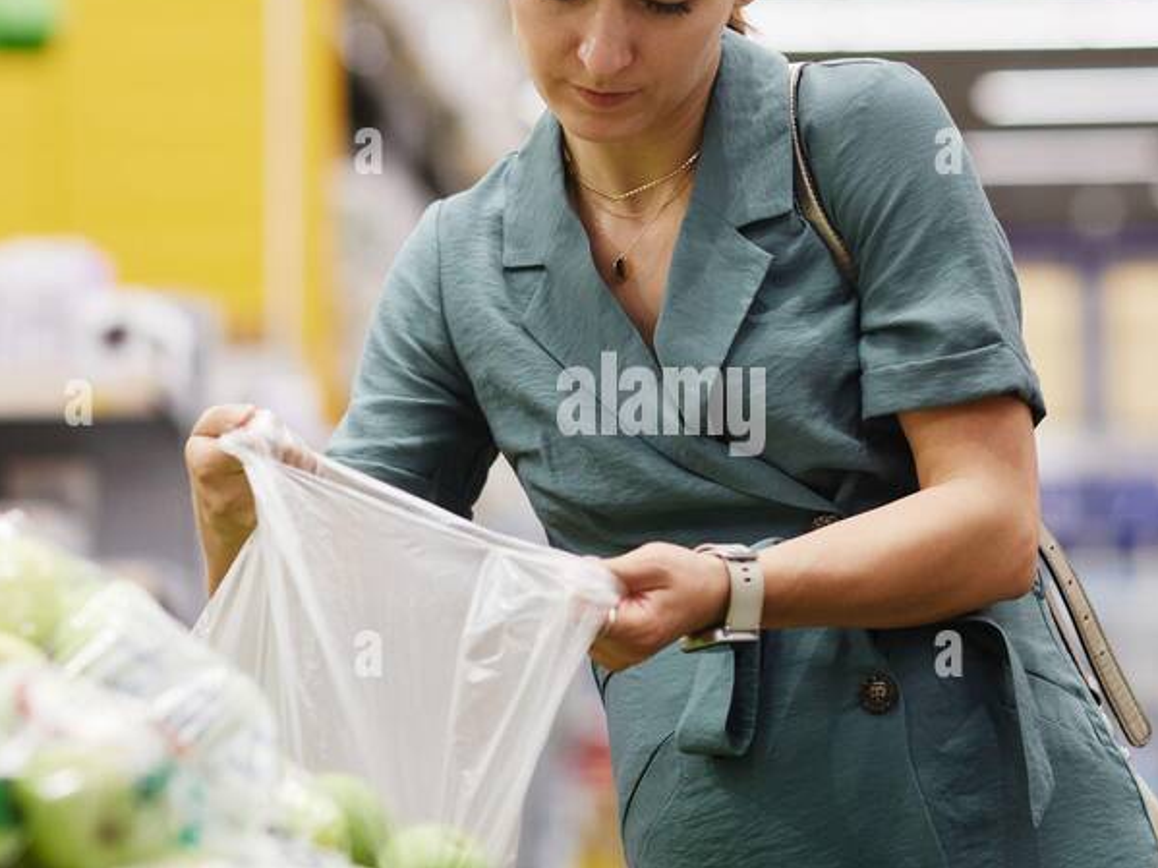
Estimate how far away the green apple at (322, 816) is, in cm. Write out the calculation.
Edges: (292, 779), (345, 856)
Actual span ≈ 5.2 cm
Apparent span = √((345 − 292)² + (856 − 779)²) = 93 px
Focal length ≈ 2590 px
Depth = focal length × actual span ÷ apparent span = 2590 × 5.2 ÷ 93 = 144.8 cm
